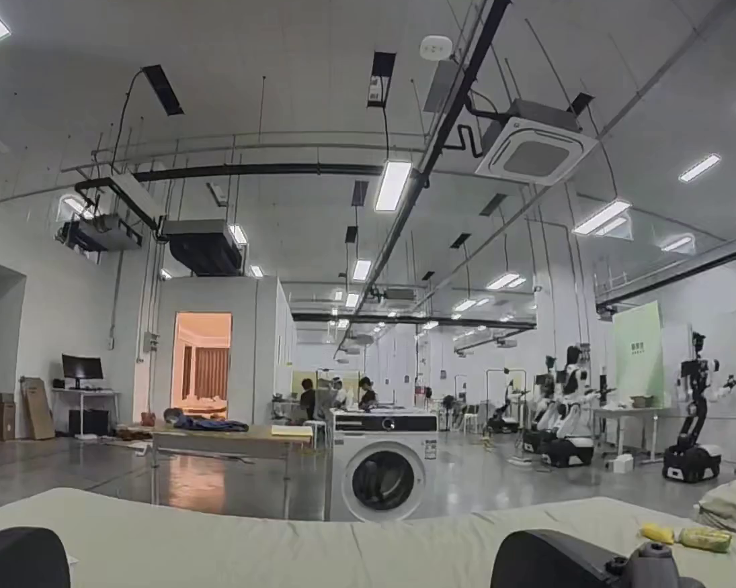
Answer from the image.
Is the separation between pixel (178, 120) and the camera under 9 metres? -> Yes.
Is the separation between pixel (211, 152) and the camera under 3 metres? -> No.
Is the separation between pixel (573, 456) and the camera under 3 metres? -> No.
